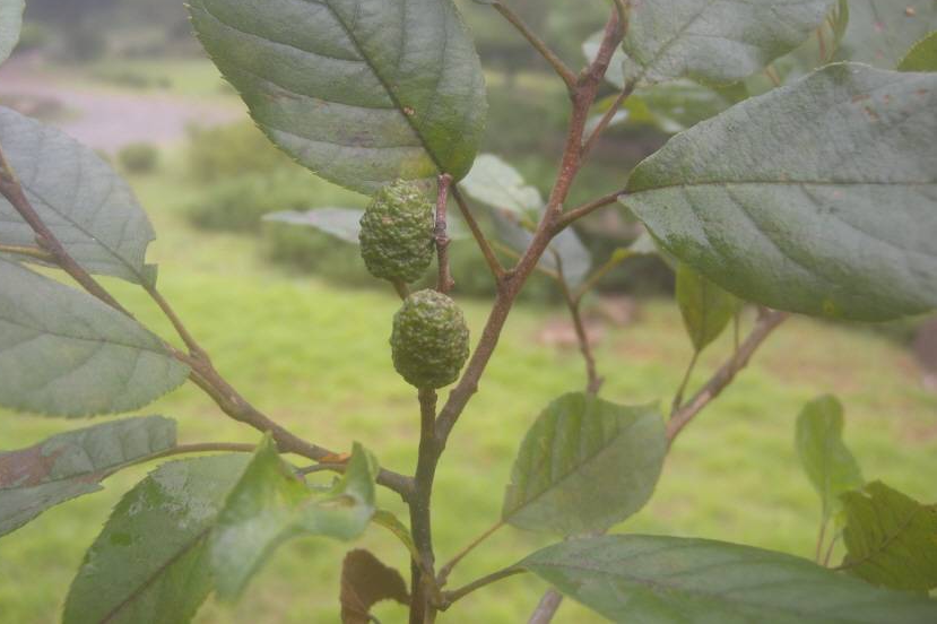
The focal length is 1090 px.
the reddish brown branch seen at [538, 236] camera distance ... 0.220 metres
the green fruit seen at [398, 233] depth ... 0.206 metres
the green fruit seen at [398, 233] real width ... 0.014 metres
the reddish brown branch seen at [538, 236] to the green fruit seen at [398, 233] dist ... 0.031 metres
